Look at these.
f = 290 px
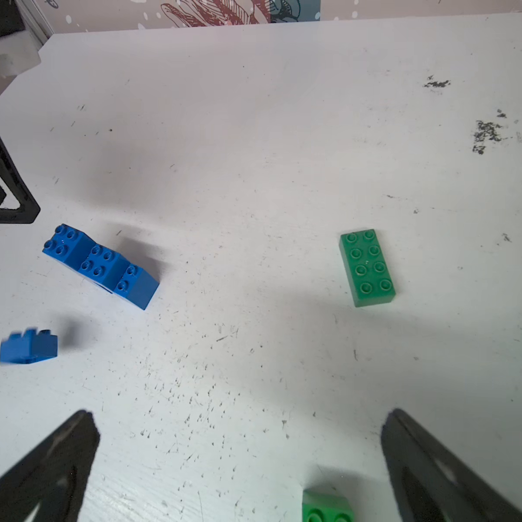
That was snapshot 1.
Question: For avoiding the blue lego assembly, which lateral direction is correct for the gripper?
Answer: right

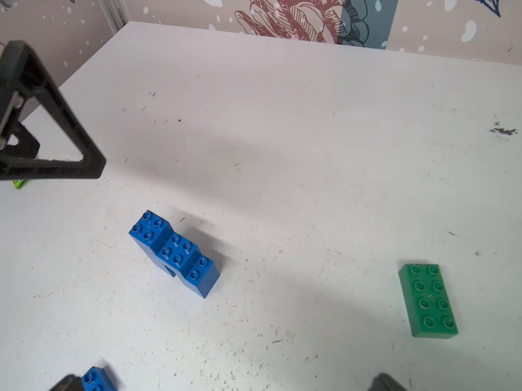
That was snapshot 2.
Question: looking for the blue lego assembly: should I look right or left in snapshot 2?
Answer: left

